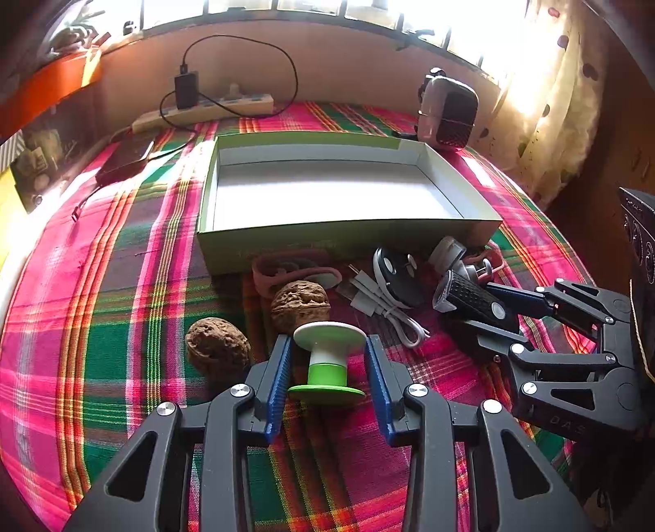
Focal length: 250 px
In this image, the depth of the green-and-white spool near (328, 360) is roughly 10.3 centimetres.
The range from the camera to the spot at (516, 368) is 9.4 centimetres.
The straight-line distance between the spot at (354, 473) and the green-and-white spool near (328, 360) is 5.9 centimetres.
